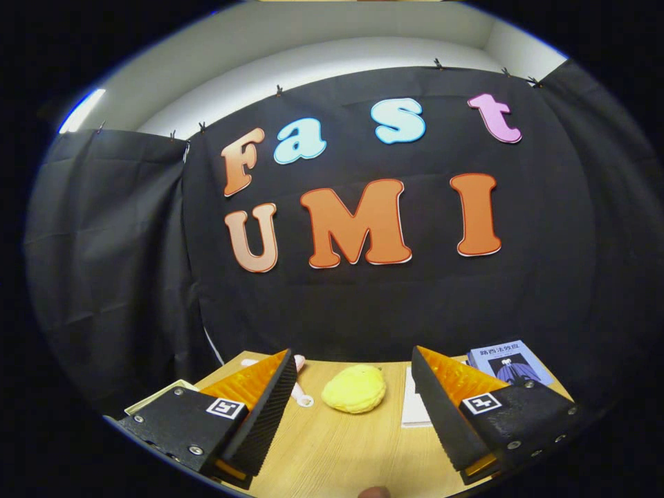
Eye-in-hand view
### depth from camera for the point at (357,360)
Use centimetres. A rough figure will do.
81 centimeters

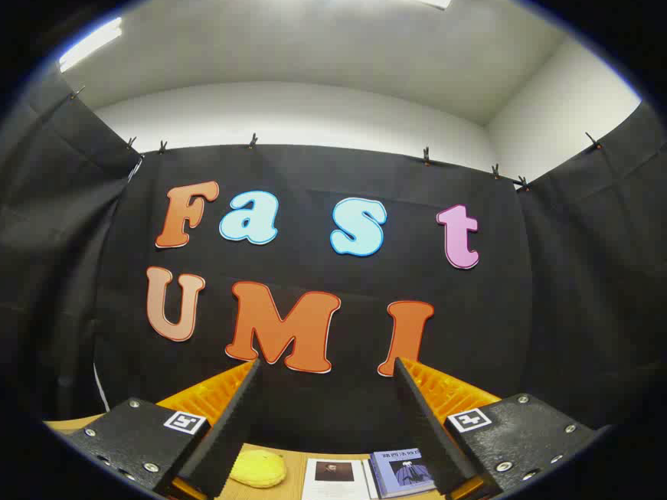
### depth from camera for the point at (201,135)
Use centimetres. A rough figure will do.
166 centimeters

